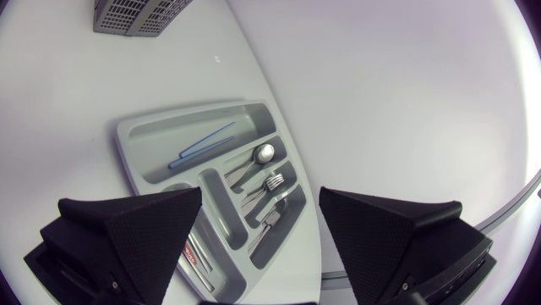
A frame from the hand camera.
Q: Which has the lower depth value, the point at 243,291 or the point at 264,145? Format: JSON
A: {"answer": "point at 243,291"}
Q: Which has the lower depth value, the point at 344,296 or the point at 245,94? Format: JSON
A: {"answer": "point at 245,94"}
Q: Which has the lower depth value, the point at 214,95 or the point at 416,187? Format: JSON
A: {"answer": "point at 214,95"}
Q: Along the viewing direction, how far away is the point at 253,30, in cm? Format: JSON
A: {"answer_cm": 67.6}
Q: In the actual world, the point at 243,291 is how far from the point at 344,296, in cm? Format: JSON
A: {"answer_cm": 80.1}
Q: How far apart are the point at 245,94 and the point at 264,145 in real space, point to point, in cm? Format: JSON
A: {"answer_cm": 16.2}
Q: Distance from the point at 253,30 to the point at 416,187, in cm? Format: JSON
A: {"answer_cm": 88.0}
